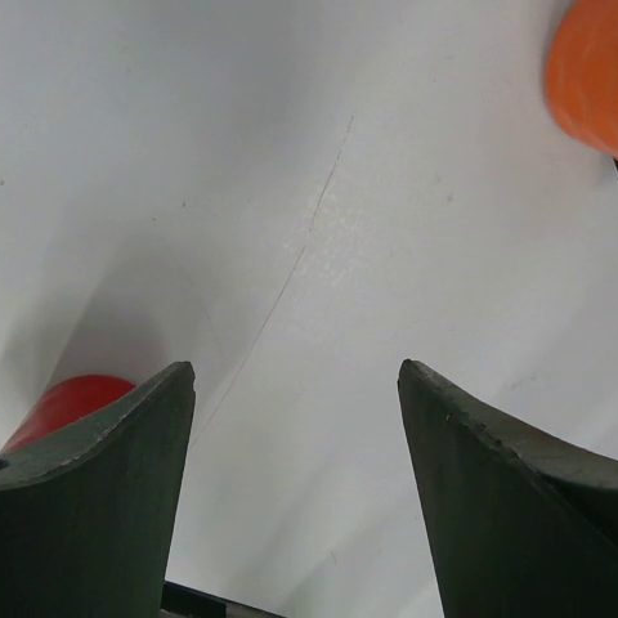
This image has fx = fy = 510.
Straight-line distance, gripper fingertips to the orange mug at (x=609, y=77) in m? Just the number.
0.177
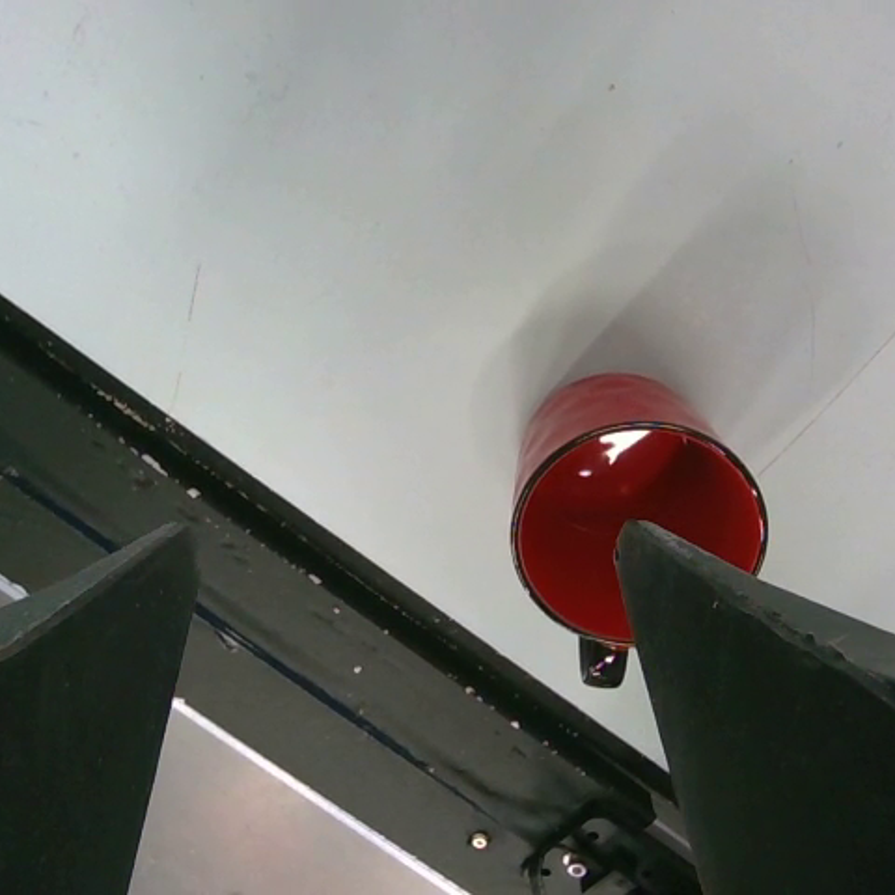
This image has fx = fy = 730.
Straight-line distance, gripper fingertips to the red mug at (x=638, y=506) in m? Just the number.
0.213
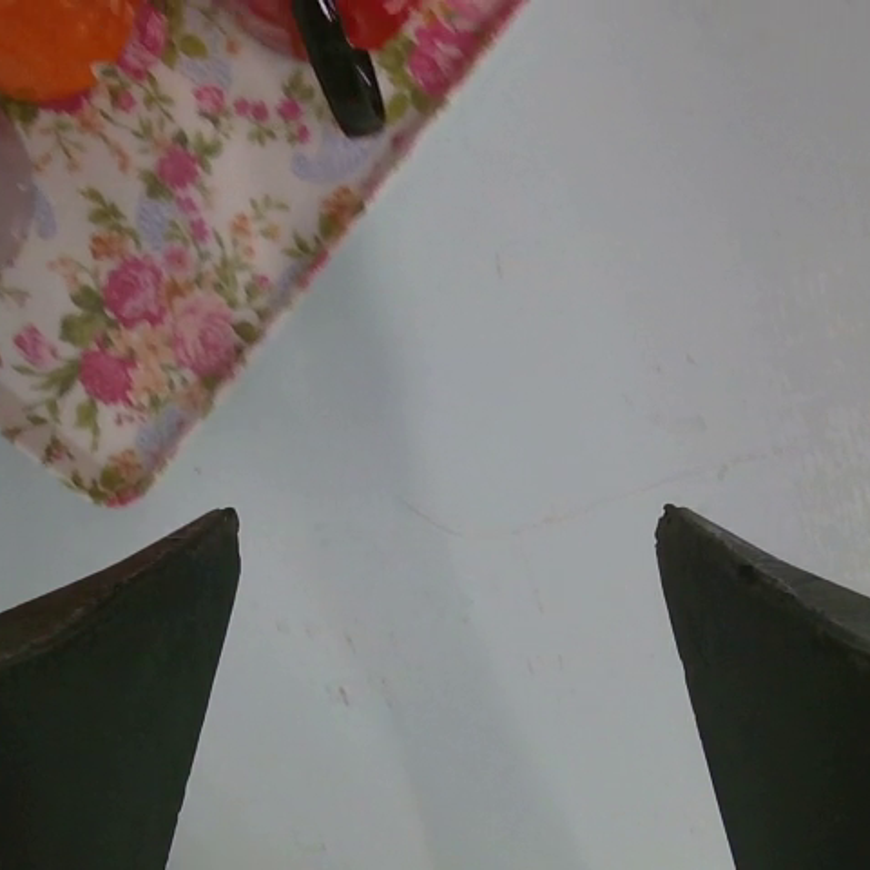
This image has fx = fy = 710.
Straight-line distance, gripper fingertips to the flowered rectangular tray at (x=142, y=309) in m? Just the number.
0.214
